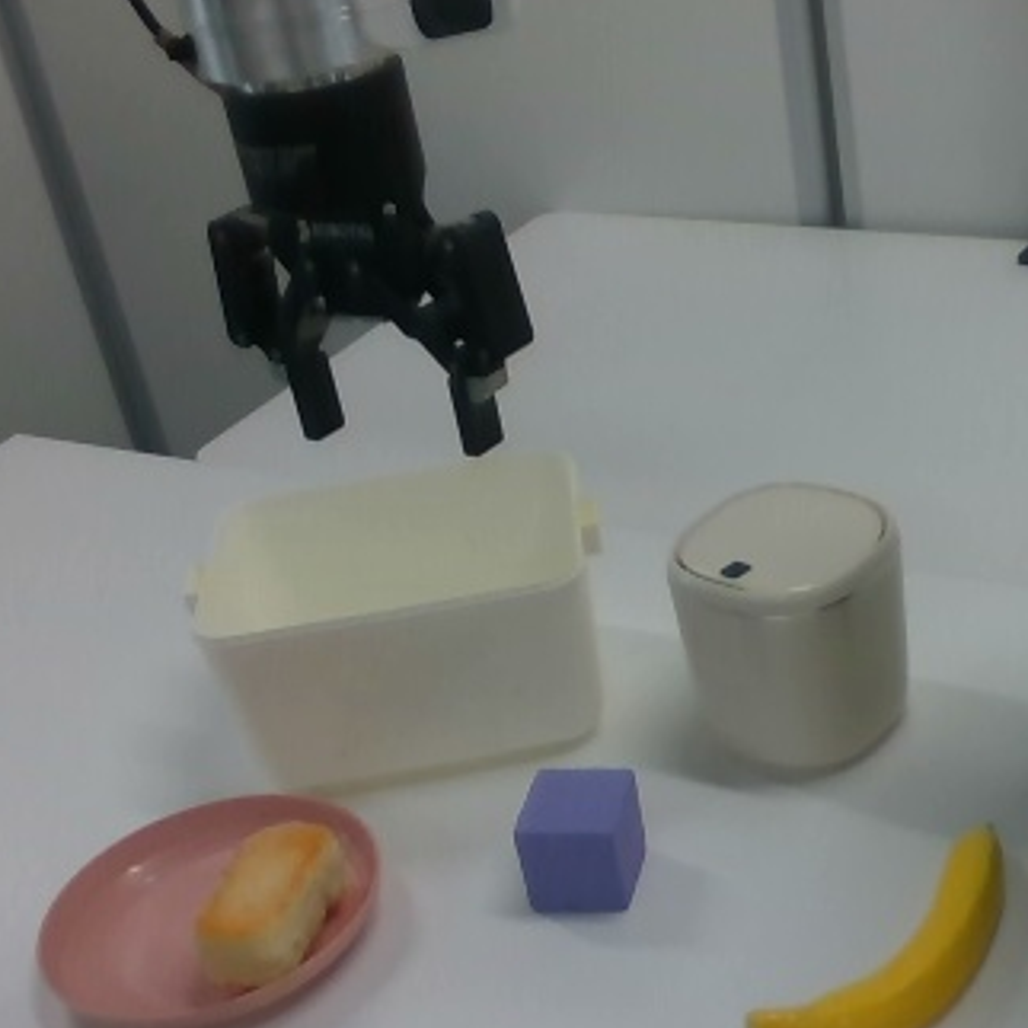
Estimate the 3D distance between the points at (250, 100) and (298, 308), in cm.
9.2
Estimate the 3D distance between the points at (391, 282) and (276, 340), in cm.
8.2
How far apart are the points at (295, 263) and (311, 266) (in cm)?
0.9
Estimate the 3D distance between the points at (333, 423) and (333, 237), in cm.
10.4
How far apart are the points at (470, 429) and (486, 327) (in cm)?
5.3
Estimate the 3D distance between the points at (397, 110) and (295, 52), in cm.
5.3
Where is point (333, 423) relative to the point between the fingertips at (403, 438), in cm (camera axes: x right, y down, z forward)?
-3.7, -1.0, 2.1
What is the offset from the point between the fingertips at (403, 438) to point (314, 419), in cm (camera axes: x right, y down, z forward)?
-4.3, -1.0, 1.0
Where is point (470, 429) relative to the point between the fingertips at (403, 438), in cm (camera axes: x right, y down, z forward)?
3.6, 0.0, -3.7
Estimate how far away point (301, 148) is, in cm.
77.7
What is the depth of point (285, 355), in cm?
86.9
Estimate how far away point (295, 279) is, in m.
0.834
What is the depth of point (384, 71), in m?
0.806
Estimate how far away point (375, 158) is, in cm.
78.8
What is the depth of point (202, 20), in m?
0.757
